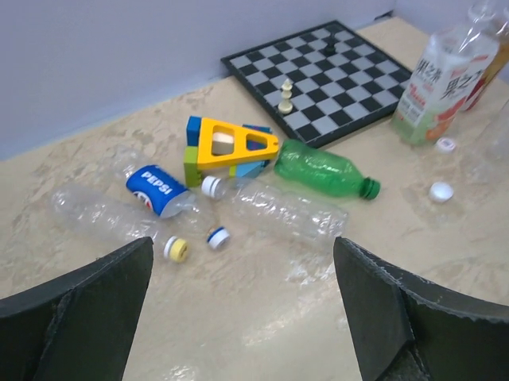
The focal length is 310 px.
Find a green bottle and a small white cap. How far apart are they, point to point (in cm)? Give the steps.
Green bottle: at (328, 172), depth ≈ 45.4 cm
Small white cap: at (441, 190), depth ≈ 48.0 cm
Gap across the image ≈ 18.5 cm
Depth gap = 48.0 − 45.4 = 2.6 cm
Distance = √(gap across the image² + depth gap²) = √(18.5² + 2.6²) = 18.7 cm
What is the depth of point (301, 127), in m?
0.545
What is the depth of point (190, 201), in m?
0.440
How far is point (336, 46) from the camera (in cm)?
68.3
